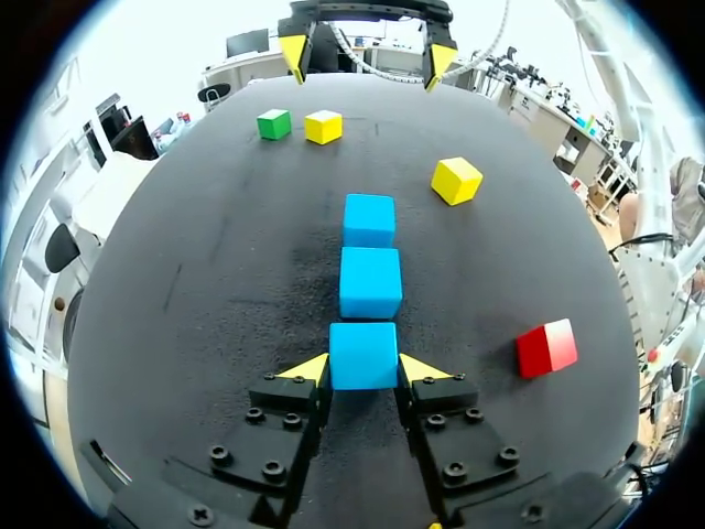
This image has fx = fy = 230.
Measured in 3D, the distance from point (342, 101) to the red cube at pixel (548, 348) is 0.415 metres.
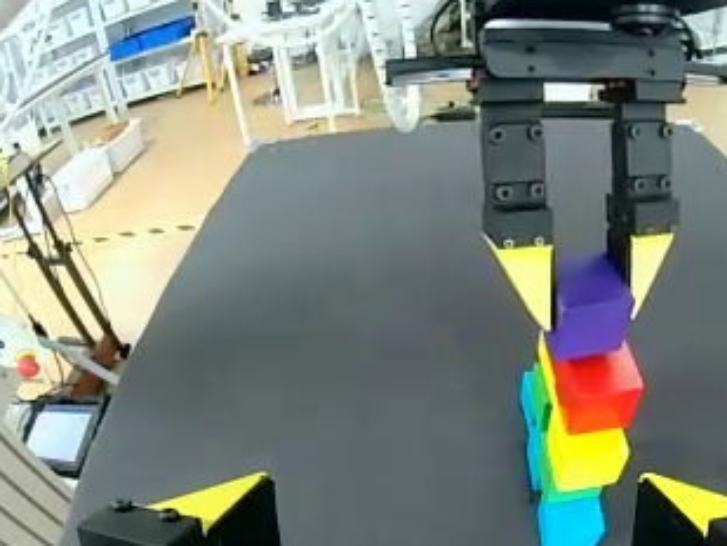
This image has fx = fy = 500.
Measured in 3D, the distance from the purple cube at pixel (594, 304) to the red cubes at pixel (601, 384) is 0.036 metres.
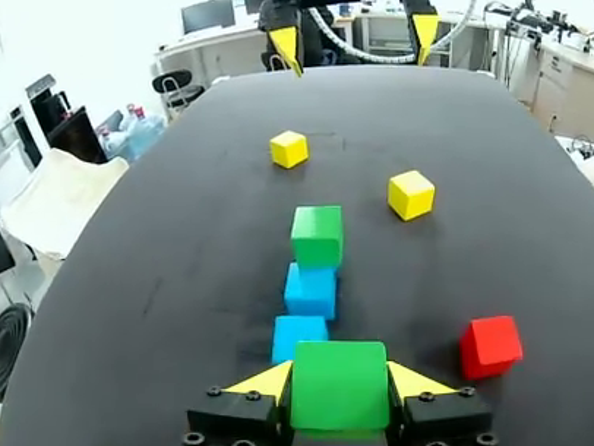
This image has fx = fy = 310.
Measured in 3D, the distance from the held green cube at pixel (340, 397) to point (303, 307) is 0.116 metres.
